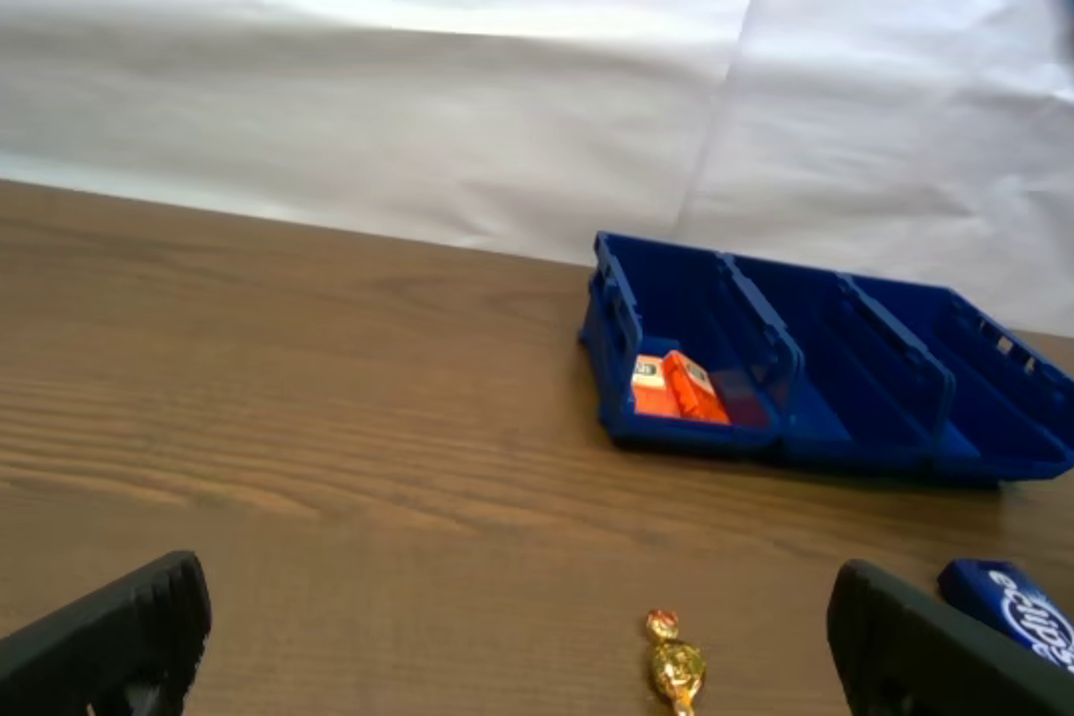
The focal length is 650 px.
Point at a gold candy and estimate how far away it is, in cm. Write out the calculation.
Location: (675, 657)
Edge pixels: (650, 664), (704, 659)
Span in pixels = √((704 − 650)² + (664 − 659)²) = 54 px
Physical span ≈ 2.3 cm
Distance from the camera = focal length × physical span ÷ span in pixels = 650 × 2.3 ÷ 54 = 27.7 cm
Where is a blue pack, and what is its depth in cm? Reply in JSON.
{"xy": [989, 589], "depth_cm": 31.8}
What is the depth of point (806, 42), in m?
0.521
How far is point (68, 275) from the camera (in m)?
0.458
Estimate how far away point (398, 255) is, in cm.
57.8
